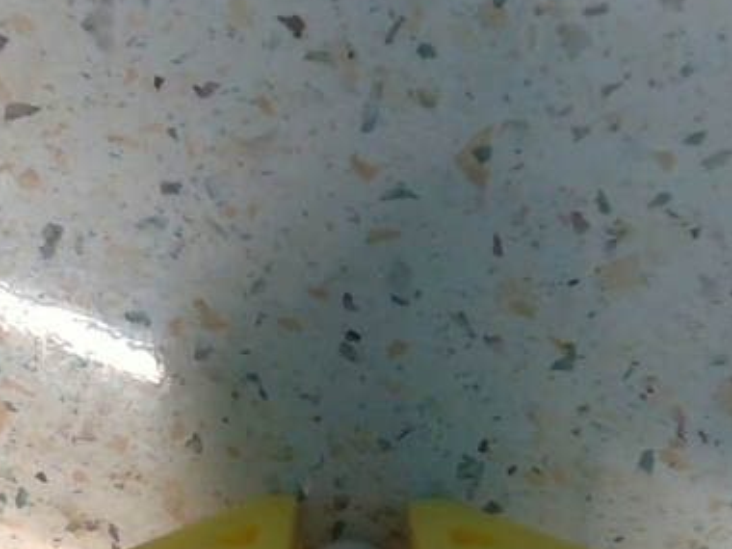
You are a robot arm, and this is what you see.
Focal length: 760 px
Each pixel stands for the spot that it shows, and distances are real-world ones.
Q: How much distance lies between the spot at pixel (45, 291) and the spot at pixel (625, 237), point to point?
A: My estimate is 6.4 cm.
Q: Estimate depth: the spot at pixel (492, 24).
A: Estimated at 7.4 cm.
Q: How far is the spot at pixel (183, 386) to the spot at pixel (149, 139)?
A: Somewhere around 2.9 cm.
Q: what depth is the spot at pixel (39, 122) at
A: Estimated at 7.7 cm.
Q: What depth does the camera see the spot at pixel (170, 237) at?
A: Its depth is about 8.2 cm.
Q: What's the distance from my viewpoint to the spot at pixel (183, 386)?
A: The camera is 8.8 cm from the spot at pixel (183, 386).
